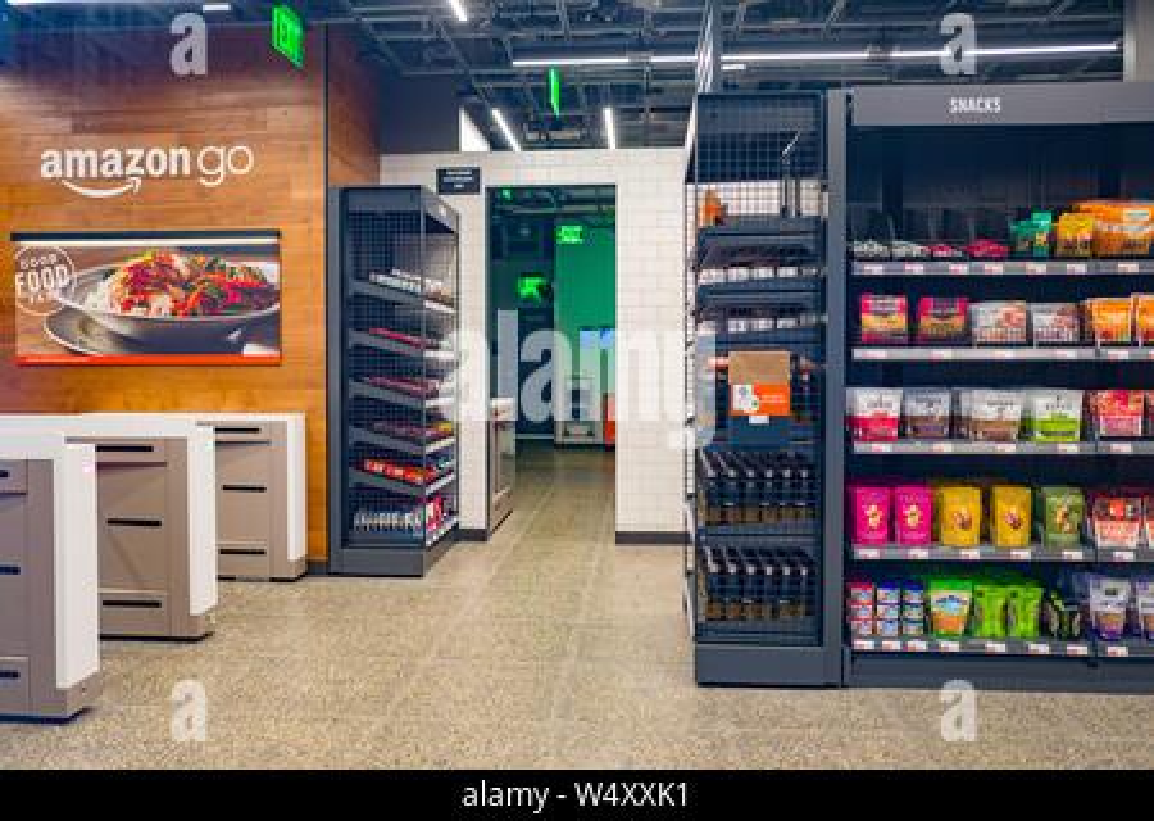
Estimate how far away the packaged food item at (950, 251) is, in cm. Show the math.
Endpoints: (929, 250), (964, 251)
True span ≈ 15.7 cm
Span in the image = √((964 − 929)² + (251 − 250)²) = 35 px
Focal length ≈ 900 px
Distance from the camera = focal length × true span / span in the image = 900 × 15.7 / 35 = 403.7 cm
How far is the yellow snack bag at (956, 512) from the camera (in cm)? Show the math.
Endpoints: (959, 484), (959, 548)
True span ≈ 28.7 cm
Span in the image = 548 − 484 = 64 px
Distance from the camera = focal length × true span / span in the image = 900 × 28.7 / 64 = 403.6 cm
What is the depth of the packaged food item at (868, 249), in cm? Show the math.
Endpoints: (850, 249), (890, 249)
True span ≈ 18.0 cm
Span in the image = 890 − 850 = 40 px
Distance from the camera = focal length × true span / span in the image = 900 × 18.0 / 40 = 405.0 cm
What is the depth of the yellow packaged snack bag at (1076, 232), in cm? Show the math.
Endpoints: (1074, 211), (1074, 258)
True span ≈ 20.7 cm
Span in the image = 258 − 211 = 47 px
Distance from the camera = focal length × true span / span in the image = 900 × 20.7 / 47 = 396.4 cm
